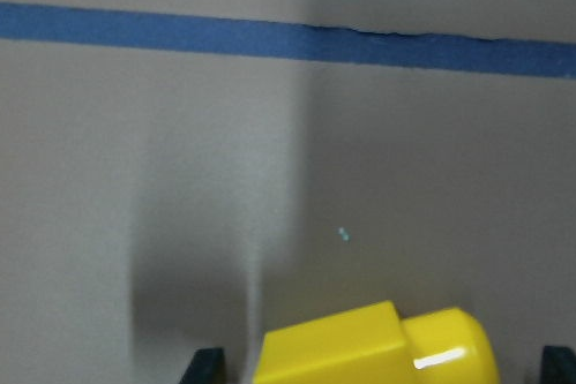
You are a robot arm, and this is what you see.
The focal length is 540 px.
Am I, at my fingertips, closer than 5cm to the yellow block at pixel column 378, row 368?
Yep
